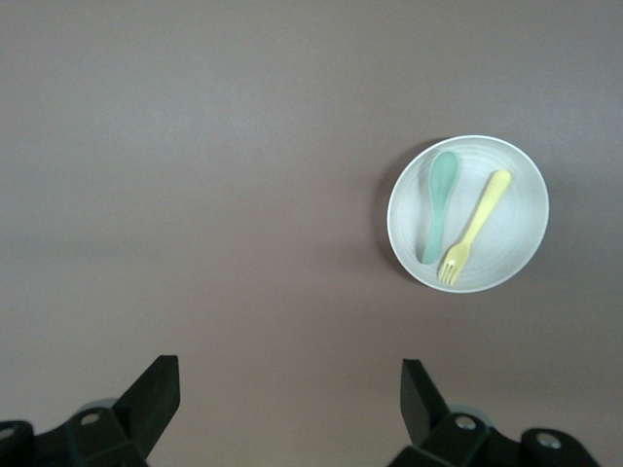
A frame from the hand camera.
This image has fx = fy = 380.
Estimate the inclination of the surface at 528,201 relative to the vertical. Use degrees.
Around 57 degrees.
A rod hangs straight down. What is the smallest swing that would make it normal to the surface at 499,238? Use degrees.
Around 2 degrees.
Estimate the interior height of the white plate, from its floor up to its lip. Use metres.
Around 0.022 m.
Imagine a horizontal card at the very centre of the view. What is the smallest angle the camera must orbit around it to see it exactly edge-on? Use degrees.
Around 78 degrees.
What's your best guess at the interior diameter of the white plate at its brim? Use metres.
Around 0.192 m.
